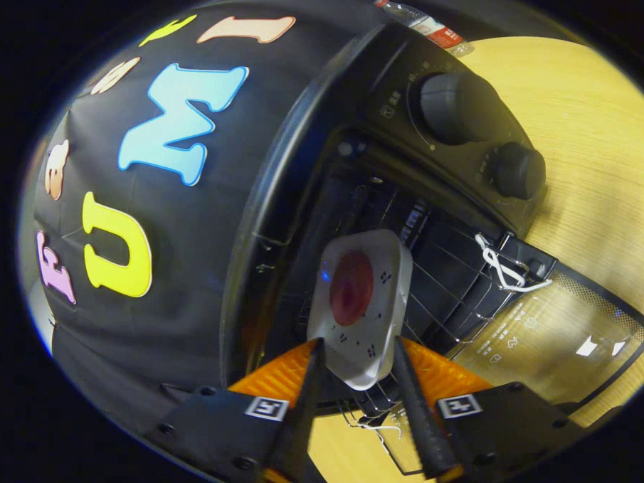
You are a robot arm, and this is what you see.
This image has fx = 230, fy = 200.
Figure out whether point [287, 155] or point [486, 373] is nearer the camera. Point [287, 155]
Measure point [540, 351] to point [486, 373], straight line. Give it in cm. 5.6 cm
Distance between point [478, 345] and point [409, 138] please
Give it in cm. 19.7 cm
